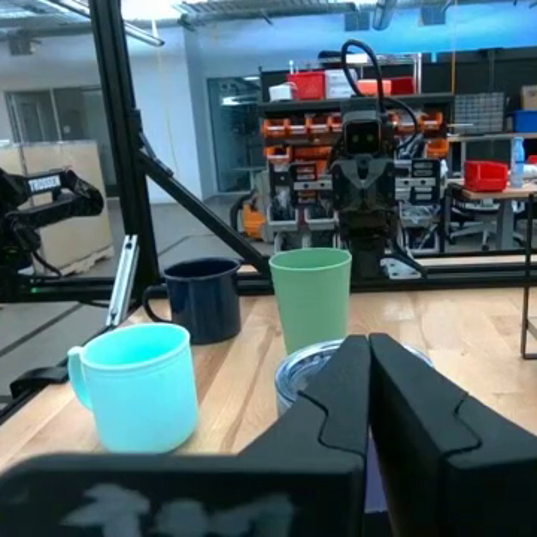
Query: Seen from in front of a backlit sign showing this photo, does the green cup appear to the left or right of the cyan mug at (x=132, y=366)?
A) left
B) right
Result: B)
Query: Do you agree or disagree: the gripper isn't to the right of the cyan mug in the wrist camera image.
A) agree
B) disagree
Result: B)
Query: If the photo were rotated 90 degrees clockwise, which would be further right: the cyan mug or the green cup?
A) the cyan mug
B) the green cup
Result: B)
